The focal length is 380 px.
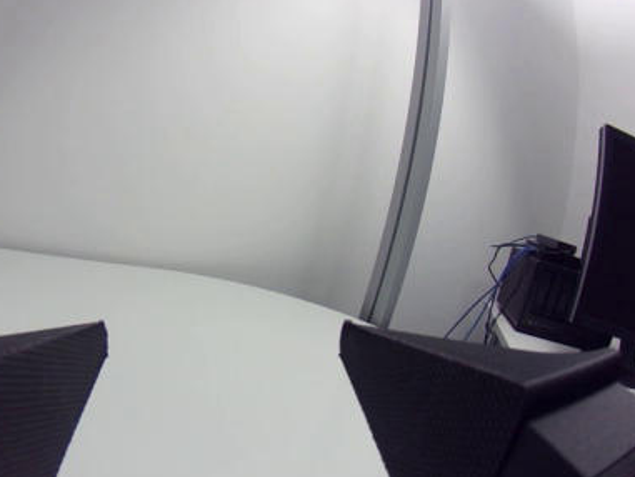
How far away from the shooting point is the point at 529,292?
0.884m

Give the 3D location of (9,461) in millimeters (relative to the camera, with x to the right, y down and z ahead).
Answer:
(-52, 42, 42)

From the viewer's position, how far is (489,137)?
45.51 inches

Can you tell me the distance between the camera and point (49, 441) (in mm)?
56

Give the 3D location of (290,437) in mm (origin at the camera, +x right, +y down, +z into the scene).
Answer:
(-18, 201, 347)

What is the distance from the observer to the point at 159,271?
73.1cm

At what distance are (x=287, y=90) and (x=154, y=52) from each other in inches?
12.01

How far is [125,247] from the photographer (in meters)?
0.721

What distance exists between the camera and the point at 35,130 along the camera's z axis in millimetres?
576

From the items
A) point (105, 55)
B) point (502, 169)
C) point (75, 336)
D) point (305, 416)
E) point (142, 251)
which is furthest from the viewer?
point (502, 169)

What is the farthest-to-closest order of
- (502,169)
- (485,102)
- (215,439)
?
(502,169)
(485,102)
(215,439)

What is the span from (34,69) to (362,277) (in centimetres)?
94.3

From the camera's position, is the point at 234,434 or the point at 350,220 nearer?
the point at 234,434

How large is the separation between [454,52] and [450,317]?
85.8 centimetres

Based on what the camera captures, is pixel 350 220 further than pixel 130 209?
Yes

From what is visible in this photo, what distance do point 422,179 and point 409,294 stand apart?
505 mm

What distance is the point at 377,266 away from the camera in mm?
773

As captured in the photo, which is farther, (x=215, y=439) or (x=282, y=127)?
(x=282, y=127)

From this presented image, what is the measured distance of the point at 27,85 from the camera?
544 millimetres

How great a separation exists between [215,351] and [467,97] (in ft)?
3.398

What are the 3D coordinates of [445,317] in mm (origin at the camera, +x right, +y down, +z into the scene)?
(453, 267, 1246)

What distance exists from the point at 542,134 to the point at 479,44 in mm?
518

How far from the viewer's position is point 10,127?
0.546 meters
